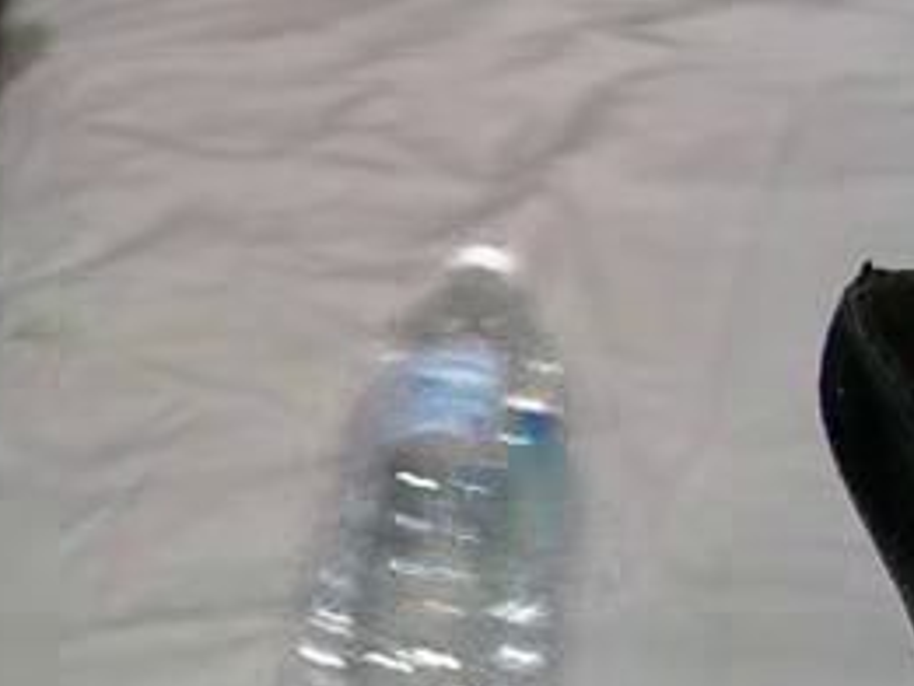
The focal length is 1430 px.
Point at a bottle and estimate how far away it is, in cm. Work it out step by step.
Location: (439, 554)
Endpoints: (332, 528), (568, 562)
Size in the image = √((568 - 332)² + (562 - 528)²) = 238 px
Real size ≈ 7.3 cm
Distance = focal length × real size / size in the image = 1430 × 7.3 / 238 = 43.9 cm
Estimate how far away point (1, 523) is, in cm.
47.7
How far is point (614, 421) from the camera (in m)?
0.471
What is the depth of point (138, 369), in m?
0.524
